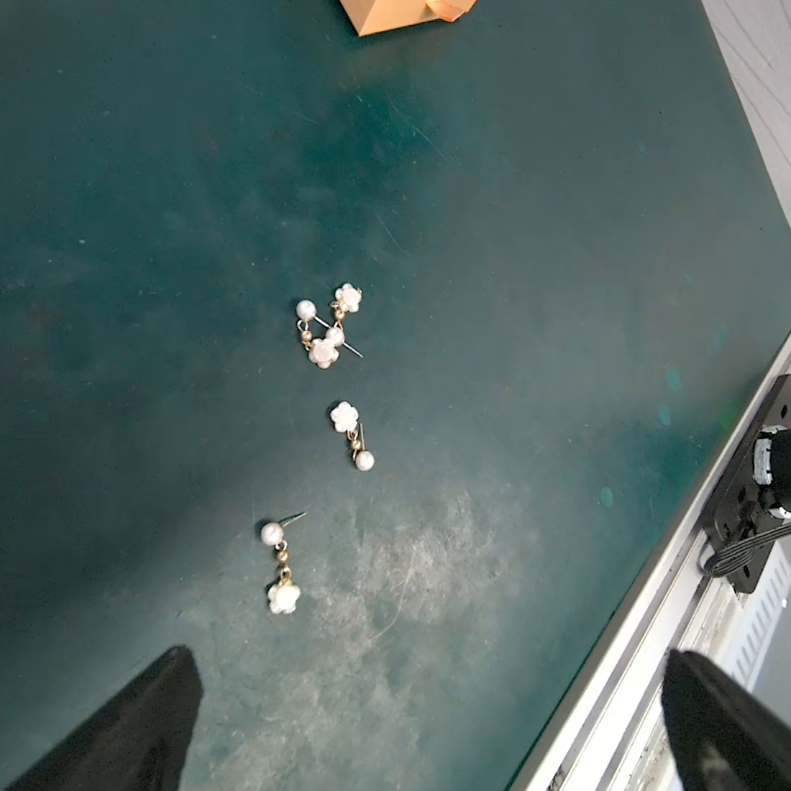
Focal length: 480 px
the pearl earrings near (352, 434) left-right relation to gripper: left
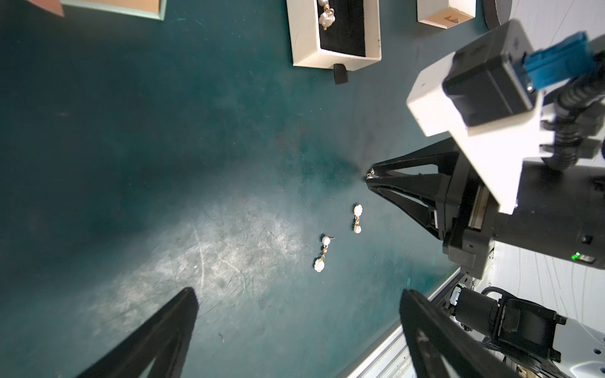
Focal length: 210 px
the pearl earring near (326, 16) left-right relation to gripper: right
